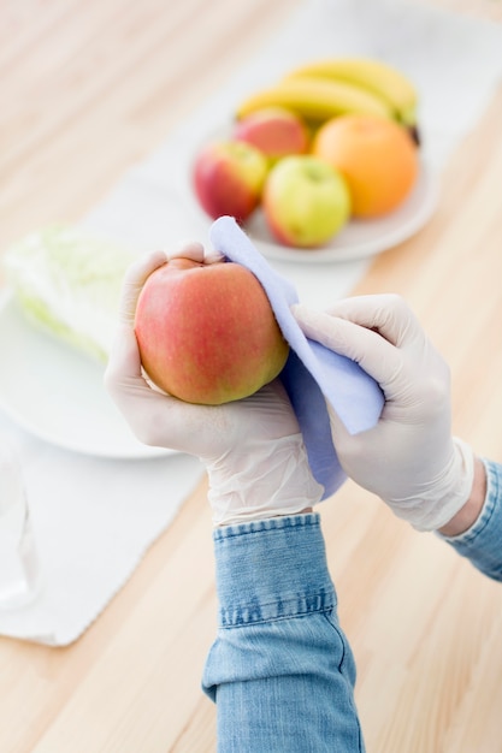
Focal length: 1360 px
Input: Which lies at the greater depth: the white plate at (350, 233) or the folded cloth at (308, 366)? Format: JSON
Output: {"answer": "white plate"}
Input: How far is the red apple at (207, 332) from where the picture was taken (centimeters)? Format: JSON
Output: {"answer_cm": 74.7}
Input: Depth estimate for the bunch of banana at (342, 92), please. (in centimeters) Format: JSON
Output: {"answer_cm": 121.9}
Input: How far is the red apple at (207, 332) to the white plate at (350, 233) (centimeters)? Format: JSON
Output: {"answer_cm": 43.0}
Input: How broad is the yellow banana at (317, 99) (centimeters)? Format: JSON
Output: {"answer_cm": 3.8}
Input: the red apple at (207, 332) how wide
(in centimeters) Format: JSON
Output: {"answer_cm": 8.1}
